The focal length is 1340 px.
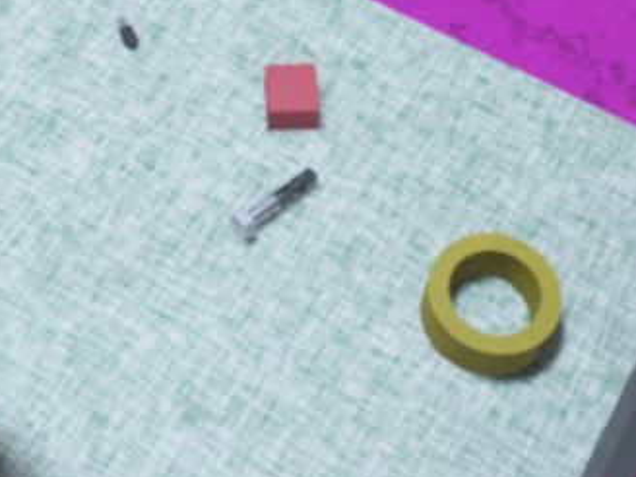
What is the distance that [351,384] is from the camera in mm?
1130

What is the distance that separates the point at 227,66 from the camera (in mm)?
1260

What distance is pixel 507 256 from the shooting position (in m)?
1.15

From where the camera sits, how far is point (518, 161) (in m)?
1.24

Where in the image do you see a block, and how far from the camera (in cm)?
(291, 97), 121.1 cm

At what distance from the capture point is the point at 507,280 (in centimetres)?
118.0

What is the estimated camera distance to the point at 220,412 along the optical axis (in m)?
1.11

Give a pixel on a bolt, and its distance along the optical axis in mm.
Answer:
[270,204], 1176 mm

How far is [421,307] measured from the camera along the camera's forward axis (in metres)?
1.15
